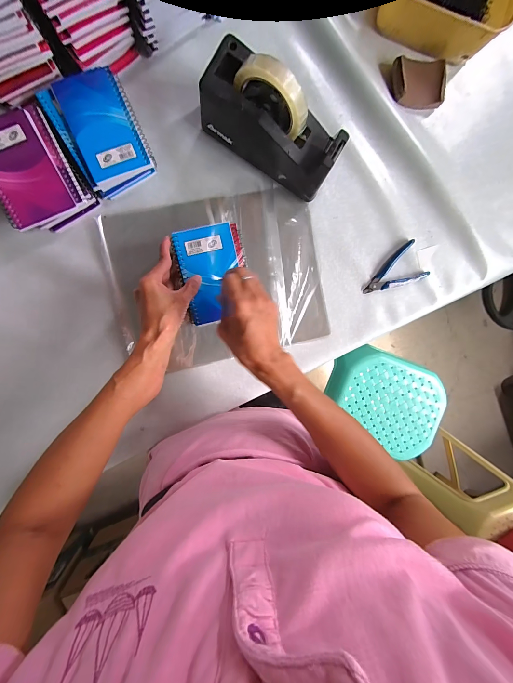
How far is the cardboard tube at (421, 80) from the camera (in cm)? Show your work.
Opposite edges: (390, 82), (446, 82)
Actual span ≈ 9.2 cm
Span in pixels = 446 - 390 = 56 px
Focal length ≈ 290 px
Depth = focal length * actual span / span in pixels = 290 * 9.2 / 56 = 47.6 cm
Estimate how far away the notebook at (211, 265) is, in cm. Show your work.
Opposite edges: (206, 225), (206, 325)
Actual span ≈ 14.2 cm
Span in pixels = 325 - 225 = 100 px
Depth = focal length * actual span / span in pixels = 290 * 14.2 / 100 = 41.2 cm
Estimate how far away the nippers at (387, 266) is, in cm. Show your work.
Opposite edges: (413, 239), (363, 293)
Actual span ≈ 13.0 cm
Span in pixels = sqrt((413 - 363)^2 + (293 - 239)^2) = 74 px
Depth = focal length * actual span / span in pixels = 290 * 13.0 / 74 = 50.9 cm
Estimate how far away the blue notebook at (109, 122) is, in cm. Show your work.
Opposite edges: (79, 74), (127, 181)
Actual span ≈ 16.3 cm
Span in pixels = sqrt((127 - 79)^2 + (181 - 74)^2) = 117 px
Depth = focal length * actual span / span in pixels = 290 * 16.3 / 117 = 40.4 cm
